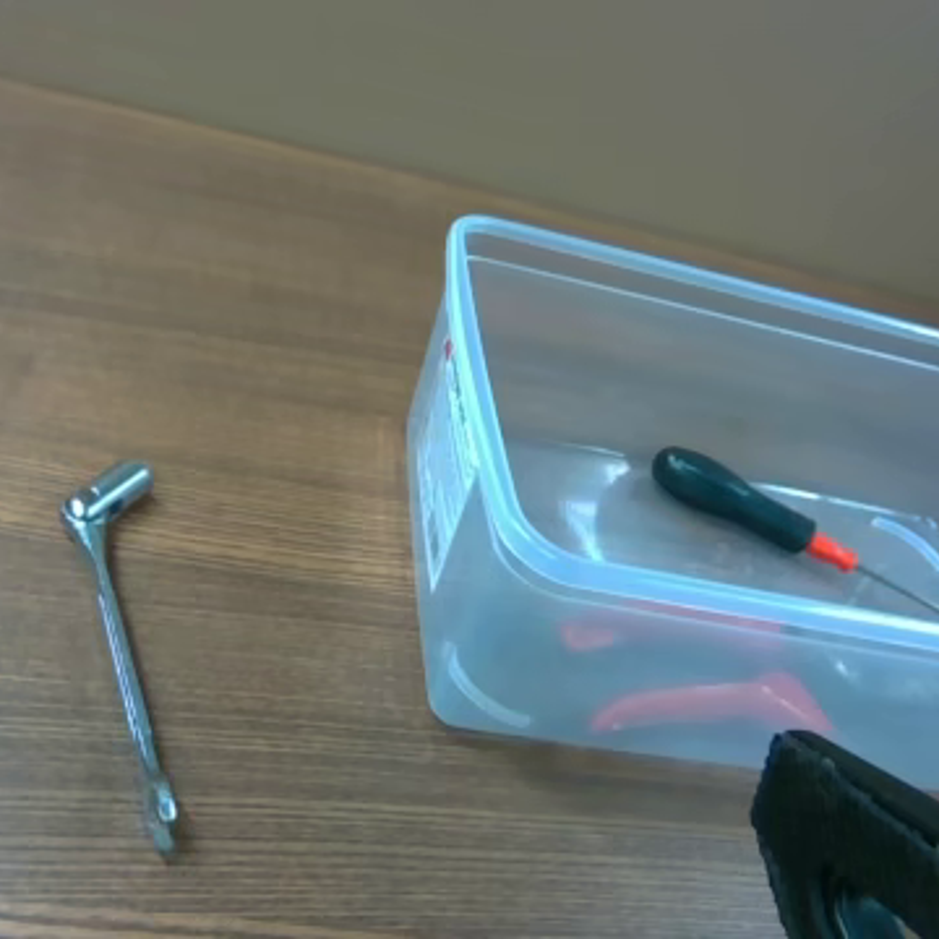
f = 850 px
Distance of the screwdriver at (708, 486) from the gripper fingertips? approximately 33.1 centimetres
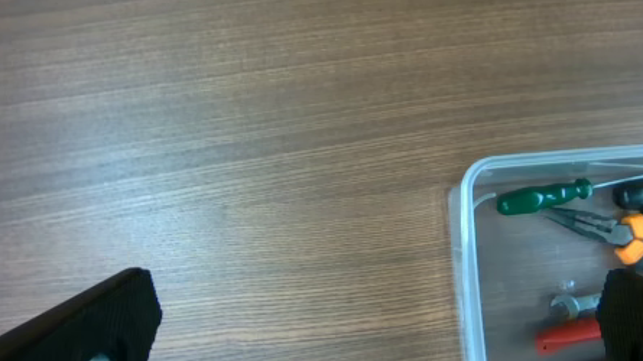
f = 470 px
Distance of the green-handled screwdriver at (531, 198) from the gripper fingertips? approximately 26.9 centimetres
